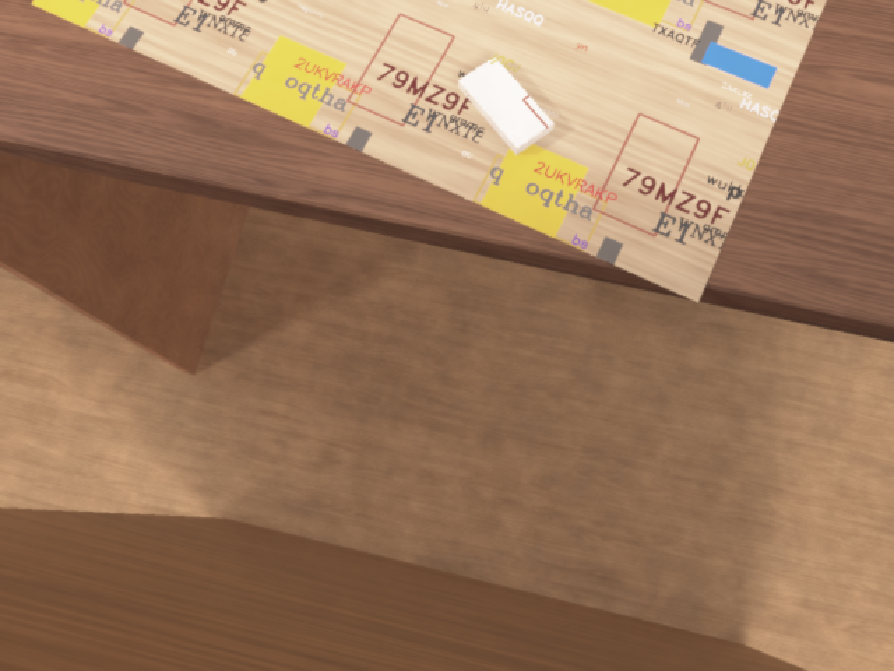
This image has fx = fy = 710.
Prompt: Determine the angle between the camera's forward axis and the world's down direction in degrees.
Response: 15

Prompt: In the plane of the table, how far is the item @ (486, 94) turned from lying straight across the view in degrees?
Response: 53

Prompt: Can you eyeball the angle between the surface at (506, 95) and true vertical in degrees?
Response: 90

